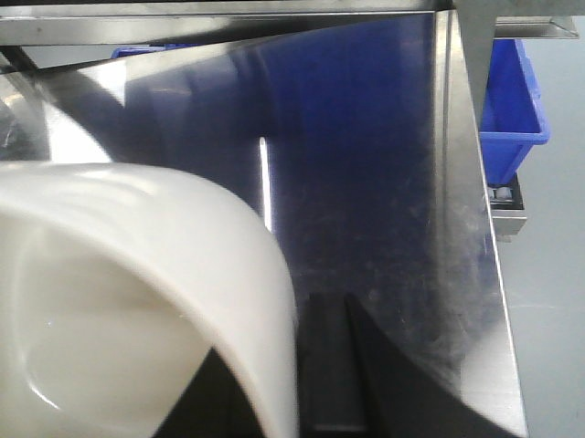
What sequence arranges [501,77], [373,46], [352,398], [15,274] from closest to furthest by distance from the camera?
[352,398] → [15,274] → [373,46] → [501,77]

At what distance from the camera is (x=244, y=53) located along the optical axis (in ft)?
1.803

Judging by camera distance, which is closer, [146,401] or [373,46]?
[146,401]

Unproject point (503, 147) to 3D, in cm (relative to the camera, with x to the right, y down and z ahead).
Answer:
(51.4, -14.0, 110.4)

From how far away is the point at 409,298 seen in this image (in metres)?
0.333

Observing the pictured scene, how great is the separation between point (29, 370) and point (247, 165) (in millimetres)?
310

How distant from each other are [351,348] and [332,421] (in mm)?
18

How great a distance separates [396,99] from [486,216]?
15.7 centimetres

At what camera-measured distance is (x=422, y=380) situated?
0.247ft

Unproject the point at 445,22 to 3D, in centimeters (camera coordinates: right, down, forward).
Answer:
(16.9, -20.2, 50.1)

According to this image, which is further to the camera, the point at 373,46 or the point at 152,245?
the point at 373,46

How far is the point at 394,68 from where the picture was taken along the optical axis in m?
0.476

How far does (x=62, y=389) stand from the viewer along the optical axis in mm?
150

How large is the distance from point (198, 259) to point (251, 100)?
1.401ft

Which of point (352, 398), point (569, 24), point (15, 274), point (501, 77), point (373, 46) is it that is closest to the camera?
point (352, 398)

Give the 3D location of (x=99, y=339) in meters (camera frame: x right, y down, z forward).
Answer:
(-0.064, 0.045, 0.151)

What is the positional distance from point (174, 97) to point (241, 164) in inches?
6.01

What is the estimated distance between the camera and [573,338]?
1.243 metres

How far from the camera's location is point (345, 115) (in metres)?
0.453

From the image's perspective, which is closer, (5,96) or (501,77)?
(5,96)

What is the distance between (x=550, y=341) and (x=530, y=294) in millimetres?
142

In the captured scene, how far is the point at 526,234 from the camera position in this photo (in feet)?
4.666

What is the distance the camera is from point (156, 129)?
1.662 feet
